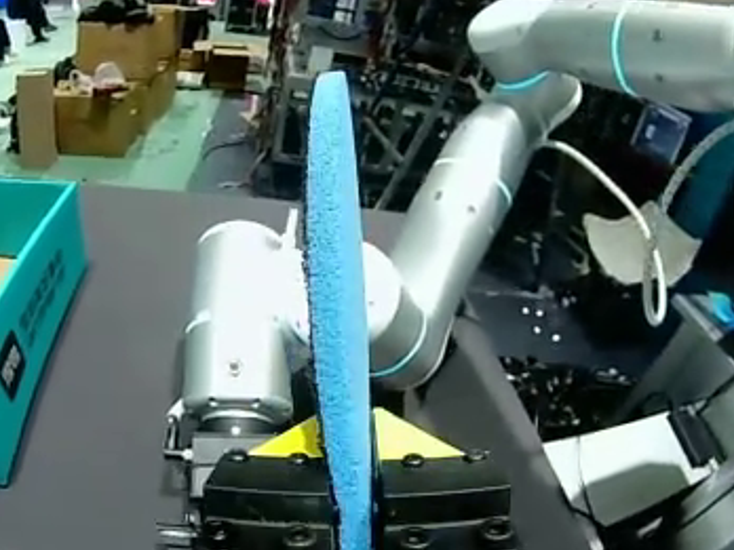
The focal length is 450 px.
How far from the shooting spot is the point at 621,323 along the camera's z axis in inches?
83.59

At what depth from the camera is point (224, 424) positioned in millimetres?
320

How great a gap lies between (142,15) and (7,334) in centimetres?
265.0

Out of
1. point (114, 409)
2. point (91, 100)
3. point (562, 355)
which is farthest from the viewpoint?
point (91, 100)

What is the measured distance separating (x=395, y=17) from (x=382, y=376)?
6.531ft

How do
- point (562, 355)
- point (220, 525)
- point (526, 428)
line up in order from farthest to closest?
point (562, 355) → point (526, 428) → point (220, 525)

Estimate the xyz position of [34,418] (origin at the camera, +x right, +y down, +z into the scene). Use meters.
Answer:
(-0.362, 0.162, 0.370)

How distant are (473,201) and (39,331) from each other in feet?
1.65

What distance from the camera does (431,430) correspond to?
50.6 centimetres

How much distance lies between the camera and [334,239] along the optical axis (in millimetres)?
87

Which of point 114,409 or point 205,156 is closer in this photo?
point 114,409

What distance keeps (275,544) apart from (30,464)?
43.7 cm

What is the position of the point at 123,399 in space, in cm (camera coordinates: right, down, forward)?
(-27.1, 14.2, 43.3)

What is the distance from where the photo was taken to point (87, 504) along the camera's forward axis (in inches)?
12.72

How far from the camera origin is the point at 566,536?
1.332 ft

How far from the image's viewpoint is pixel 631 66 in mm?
314

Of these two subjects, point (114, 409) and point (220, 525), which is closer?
point (220, 525)

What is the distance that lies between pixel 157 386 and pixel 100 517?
176mm

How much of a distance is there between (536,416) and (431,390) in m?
0.88

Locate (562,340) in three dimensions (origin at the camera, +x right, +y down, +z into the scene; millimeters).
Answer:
(897, 311, 1913)

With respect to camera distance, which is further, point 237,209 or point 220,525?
point 237,209

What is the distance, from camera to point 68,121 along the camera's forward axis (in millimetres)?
2092

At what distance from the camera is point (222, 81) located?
3612mm
